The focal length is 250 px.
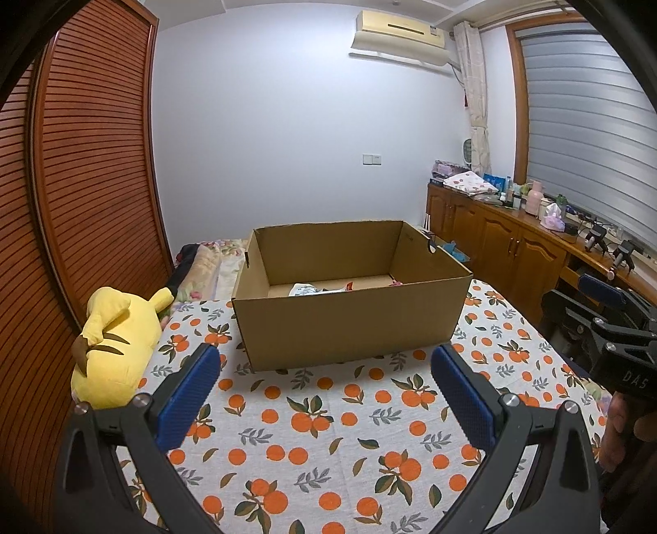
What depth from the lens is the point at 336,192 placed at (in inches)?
83.41

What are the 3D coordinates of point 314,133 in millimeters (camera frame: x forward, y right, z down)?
(1837, -103, -1136)

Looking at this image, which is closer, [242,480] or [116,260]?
[242,480]

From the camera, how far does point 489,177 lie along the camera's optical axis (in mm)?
1669

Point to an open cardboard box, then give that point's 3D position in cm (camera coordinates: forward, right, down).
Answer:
[349,325], at (29.7, 2.7, 6.2)

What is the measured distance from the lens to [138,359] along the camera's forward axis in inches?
16.58

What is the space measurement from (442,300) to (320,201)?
1.949 meters

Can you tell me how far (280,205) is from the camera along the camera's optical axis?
2084mm

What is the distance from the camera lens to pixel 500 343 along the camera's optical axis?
13.43 inches

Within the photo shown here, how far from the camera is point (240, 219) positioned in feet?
6.795

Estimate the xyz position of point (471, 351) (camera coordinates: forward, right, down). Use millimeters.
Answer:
(334, 225, 122)

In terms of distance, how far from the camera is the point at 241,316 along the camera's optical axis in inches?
10.48

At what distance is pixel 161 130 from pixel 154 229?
126.5cm

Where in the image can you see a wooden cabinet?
(518,255)

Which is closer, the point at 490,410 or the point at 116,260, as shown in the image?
the point at 490,410

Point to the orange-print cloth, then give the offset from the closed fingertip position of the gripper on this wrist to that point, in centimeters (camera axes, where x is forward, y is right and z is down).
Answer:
(329, 431), offset (10.9, 0.3, 14.1)

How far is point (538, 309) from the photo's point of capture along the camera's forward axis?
3.516 ft

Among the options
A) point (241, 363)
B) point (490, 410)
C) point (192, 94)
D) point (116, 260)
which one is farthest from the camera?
point (192, 94)

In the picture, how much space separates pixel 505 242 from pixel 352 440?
5.290ft

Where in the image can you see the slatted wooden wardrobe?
(82,206)

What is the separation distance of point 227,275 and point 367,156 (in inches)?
62.46

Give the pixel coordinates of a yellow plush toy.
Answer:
(111, 349)
